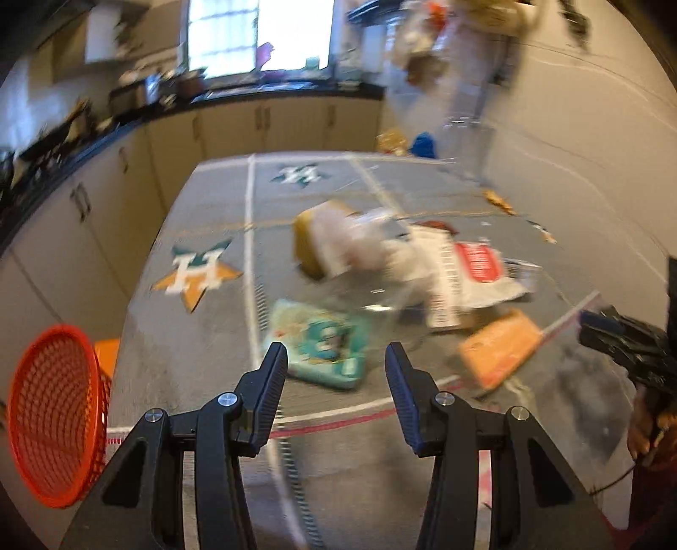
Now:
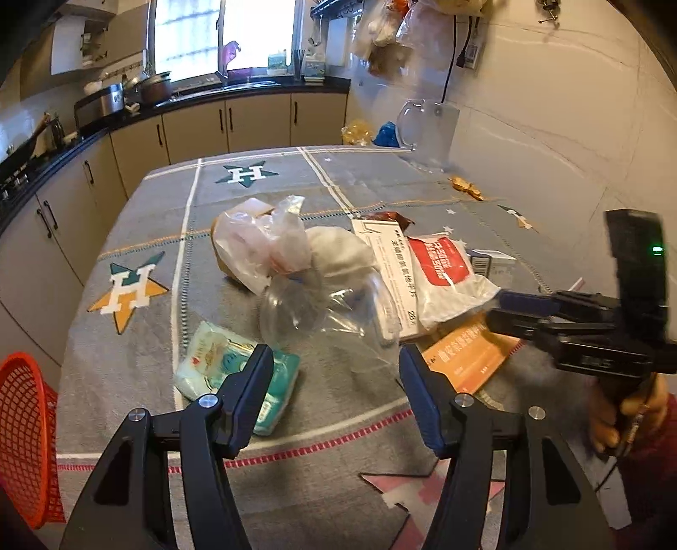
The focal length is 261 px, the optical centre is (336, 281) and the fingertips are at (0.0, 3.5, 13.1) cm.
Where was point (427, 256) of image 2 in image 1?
[470, 260]
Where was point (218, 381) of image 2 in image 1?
[307, 349]
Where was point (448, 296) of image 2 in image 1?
[486, 295]
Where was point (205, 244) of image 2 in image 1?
[271, 235]
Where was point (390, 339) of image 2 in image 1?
[438, 327]
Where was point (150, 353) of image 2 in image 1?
[225, 330]
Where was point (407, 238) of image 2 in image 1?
[454, 245]
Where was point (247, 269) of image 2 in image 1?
[330, 262]
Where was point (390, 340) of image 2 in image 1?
[438, 328]
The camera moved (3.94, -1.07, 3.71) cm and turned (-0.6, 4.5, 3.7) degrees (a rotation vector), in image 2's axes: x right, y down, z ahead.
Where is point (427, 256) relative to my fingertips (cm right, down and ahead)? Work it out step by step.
Match in image 1: (470, 260)
Lens distortion: too large to triangulate
Depth ≈ 21.4 cm
Right of the camera ≈ 7.9 cm
Down from the camera ≈ -2.1 cm
Offset = (right, down, depth) - fingertips = (7.9, -2.1, 21.4) - (0.0, 3.5, 13.1) = (7.9, -5.6, 8.3) cm
Between the fingers? no
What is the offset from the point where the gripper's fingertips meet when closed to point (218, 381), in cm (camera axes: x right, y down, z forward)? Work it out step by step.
Match in image 1: (307, 349)
Lens distortion: too large to triangulate
Depth ≈ 14.3 cm
Right of the camera ≈ -7.4 cm
Down from the camera ≈ 6.3 cm
Offset = (right, down, depth) - fingertips = (-7.4, 6.3, 14.3) - (0.0, 3.5, 13.1) = (-7.4, 2.8, 1.2) cm
Between the fingers? no
